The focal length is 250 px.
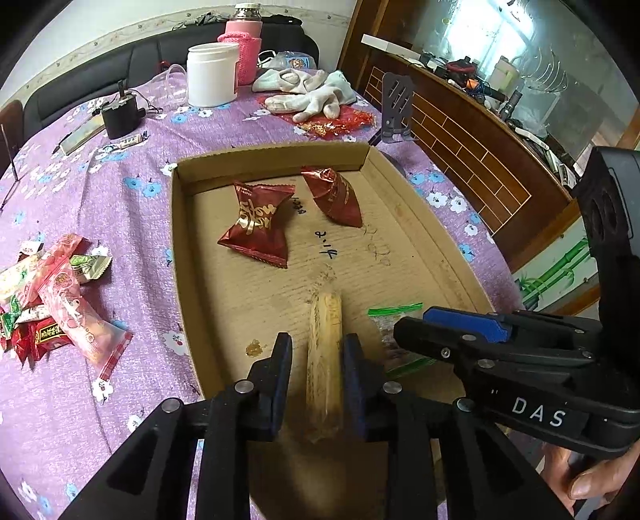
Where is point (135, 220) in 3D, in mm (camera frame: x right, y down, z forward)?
(-166, -51, 177)

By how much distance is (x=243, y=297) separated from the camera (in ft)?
0.548

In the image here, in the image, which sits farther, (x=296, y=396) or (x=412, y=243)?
(x=412, y=243)

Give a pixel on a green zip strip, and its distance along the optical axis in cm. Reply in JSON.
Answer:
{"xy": [393, 310], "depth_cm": 18.6}

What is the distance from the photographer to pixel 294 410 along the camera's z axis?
13.7 cm

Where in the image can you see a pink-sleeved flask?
(244,48)

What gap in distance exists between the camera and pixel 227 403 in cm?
6.9

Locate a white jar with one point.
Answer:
[212, 74]

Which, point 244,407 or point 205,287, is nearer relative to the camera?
point 244,407

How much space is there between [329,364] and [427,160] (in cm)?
31.3

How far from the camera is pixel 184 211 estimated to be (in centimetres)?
17.8

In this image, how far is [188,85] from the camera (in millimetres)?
262

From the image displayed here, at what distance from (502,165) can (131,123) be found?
951 millimetres

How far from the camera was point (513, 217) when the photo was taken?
61.4cm

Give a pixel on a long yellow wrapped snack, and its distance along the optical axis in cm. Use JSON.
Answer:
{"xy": [323, 360], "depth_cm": 10.9}

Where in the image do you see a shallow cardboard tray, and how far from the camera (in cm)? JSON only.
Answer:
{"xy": [180, 248], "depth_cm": 14.7}

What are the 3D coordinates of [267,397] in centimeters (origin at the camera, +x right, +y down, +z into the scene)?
(-1.7, 4.2, 7.6)

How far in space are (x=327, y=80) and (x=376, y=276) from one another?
14.03 inches

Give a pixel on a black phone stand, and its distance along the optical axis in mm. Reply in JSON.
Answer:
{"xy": [395, 108], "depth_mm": 215}

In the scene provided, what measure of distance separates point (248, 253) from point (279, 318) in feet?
0.170

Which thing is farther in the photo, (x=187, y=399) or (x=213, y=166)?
(x=213, y=166)

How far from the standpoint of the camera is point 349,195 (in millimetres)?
208

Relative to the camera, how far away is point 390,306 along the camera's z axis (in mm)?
187
